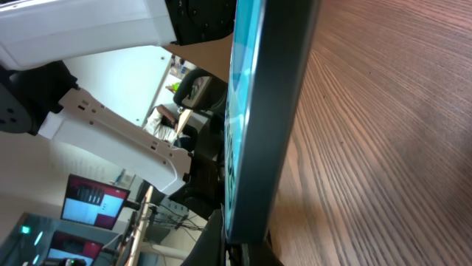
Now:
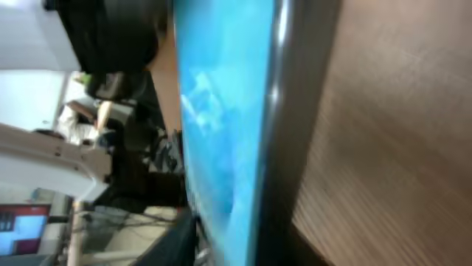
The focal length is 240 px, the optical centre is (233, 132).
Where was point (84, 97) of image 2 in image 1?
[171, 103]
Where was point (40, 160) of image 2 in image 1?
[140, 152]
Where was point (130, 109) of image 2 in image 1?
[206, 120]
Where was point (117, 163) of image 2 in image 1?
[195, 166]
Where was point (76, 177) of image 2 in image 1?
[162, 172]
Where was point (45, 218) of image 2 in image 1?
[123, 201]
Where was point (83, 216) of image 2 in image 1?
[151, 208]
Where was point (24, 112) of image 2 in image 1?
[125, 110]
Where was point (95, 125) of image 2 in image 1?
[175, 129]
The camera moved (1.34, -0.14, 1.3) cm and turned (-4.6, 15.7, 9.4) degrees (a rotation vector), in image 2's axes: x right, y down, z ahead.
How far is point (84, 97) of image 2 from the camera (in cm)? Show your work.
Match in image 1: (171, 103)
Lens distortion: small
Without the rotation = (171, 103) rotated by (4.6, -15.7, -9.4) degrees = (86, 96)
Shift in x = 86 - 84 = 2 px, too small to triangulate
Depth ≈ 197.7 cm
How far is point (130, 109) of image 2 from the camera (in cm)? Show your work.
Match in image 1: (206, 120)
Lens distortion: small
Without the rotation = (206, 120) rotated by (4.6, -15.7, -9.4) degrees = (132, 110)
Shift in x = 132 - 130 = 2 px, too small to triangulate
Depth ≈ 203.1 cm
